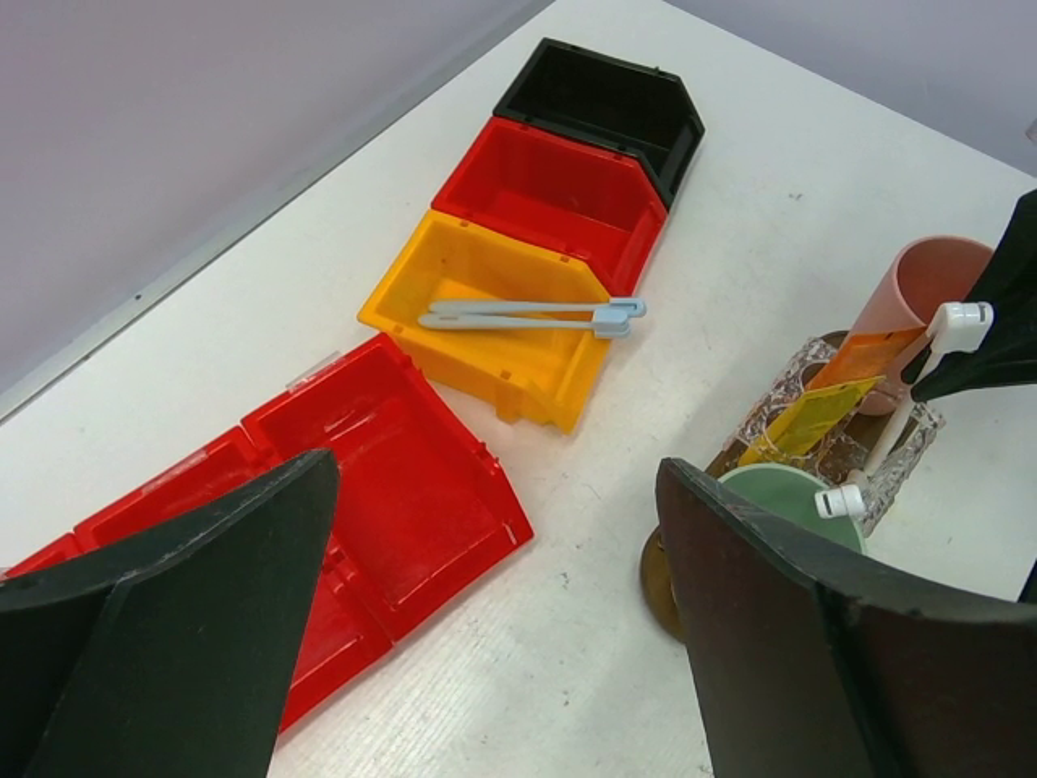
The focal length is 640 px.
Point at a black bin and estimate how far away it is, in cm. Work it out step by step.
Position in the image: (585, 96)
Endpoints: (527, 63), (692, 153)
Size in the image = √((692 − 527)² + (153 − 63)²) = 188 px
Real size ≈ 18.1 cm
Depth = focal length × real size ÷ size in the image = 640 × 18.1 ÷ 188 = 61.6 cm
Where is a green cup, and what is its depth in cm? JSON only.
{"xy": [783, 490], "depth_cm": 35.5}
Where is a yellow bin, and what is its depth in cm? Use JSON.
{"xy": [465, 258], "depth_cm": 54.9}
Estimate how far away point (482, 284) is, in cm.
56.8
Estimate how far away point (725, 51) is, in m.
0.733
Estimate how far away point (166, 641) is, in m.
0.080
